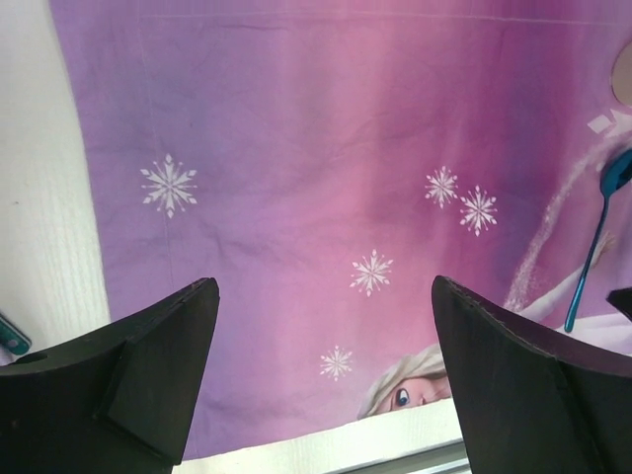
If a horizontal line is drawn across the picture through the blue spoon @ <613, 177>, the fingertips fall below it.
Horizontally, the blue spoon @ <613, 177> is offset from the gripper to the right.
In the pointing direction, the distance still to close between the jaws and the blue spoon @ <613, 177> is 22 cm.
